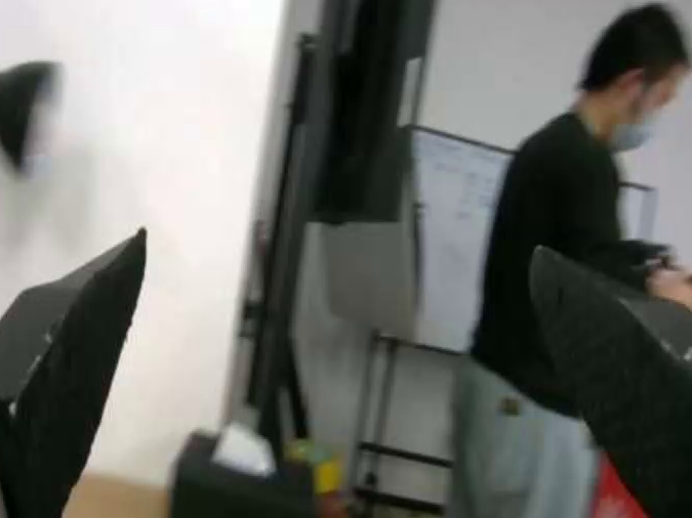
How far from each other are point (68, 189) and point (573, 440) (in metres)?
1.263

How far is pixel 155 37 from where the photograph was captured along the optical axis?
0.792 m

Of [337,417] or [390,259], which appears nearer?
[390,259]

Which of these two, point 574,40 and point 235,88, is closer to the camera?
point 235,88

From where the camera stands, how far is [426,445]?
9.892ft

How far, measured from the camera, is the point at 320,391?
306.8 centimetres

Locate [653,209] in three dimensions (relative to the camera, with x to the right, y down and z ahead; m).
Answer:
(1.894, -0.230, 3.268)

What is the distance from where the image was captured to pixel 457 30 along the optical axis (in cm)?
315.3

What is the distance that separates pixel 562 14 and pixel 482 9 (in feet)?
1.676

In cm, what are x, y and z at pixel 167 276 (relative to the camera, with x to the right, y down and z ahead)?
(-29.6, 2.2, 80.1)

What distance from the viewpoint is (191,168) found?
0.805 m

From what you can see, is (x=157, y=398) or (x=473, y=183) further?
(x=473, y=183)

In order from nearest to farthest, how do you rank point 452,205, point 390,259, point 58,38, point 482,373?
1. point 58,38
2. point 482,373
3. point 390,259
4. point 452,205

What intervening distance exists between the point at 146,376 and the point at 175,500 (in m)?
0.213

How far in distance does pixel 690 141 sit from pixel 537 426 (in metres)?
2.705

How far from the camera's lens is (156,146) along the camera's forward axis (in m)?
0.795

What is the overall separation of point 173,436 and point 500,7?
119.18 inches

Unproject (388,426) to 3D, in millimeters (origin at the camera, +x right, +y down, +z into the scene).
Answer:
(243, 746, 2991)

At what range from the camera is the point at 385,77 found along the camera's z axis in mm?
862

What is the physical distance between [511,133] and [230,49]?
8.827ft

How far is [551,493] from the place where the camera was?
135.0 cm

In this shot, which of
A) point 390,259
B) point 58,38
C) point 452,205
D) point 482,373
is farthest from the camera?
point 452,205

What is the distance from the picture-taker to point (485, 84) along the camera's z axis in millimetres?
3178
